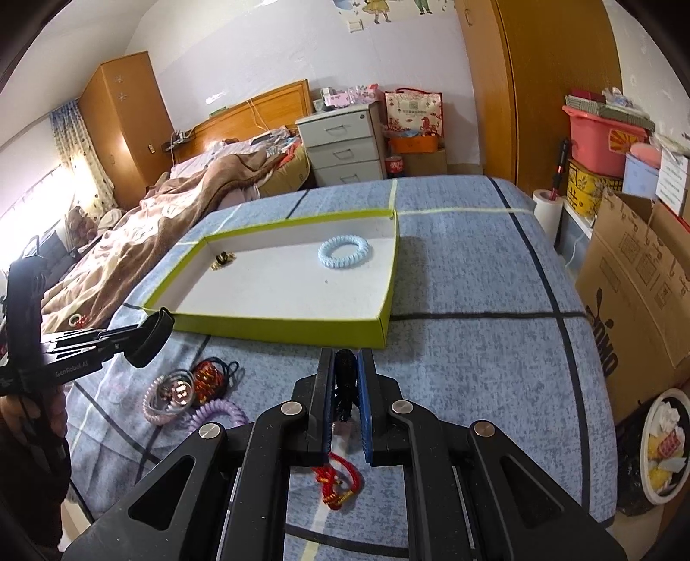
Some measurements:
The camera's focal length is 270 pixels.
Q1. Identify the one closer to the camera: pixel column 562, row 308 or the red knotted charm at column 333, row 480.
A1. The red knotted charm at column 333, row 480

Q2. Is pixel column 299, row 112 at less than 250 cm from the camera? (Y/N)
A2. Y

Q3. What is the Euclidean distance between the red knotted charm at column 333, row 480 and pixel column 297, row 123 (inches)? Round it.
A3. 58 in

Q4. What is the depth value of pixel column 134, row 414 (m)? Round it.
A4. 0.18 m

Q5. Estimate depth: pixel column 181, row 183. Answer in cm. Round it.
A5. 150 cm

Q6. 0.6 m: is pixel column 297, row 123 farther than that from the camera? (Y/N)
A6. Y

